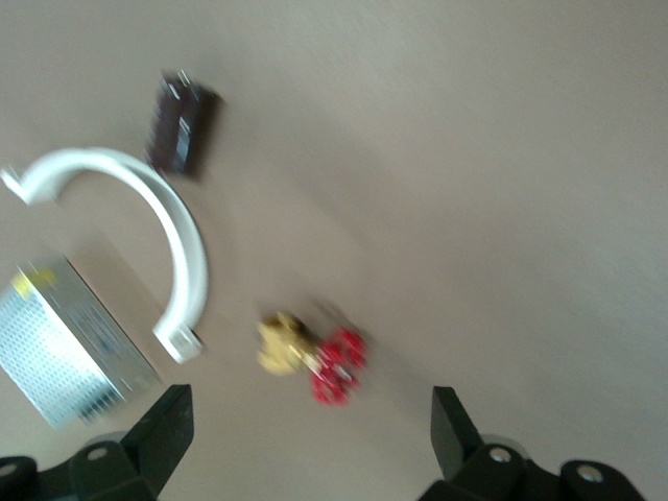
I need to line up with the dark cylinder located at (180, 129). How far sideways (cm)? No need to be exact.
Left by 9 centimetres.

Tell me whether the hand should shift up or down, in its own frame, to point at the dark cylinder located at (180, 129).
Up.

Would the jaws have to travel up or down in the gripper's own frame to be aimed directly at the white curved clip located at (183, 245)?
Up.

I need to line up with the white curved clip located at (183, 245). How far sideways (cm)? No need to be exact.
Left by 10 centimetres.

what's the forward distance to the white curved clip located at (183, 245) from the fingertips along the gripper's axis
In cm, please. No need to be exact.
13 centimetres.

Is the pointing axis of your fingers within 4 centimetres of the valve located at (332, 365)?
Yes.

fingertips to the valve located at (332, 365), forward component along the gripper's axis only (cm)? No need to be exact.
9 centimetres.

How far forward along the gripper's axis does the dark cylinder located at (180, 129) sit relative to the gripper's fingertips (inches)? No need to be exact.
4 inches.

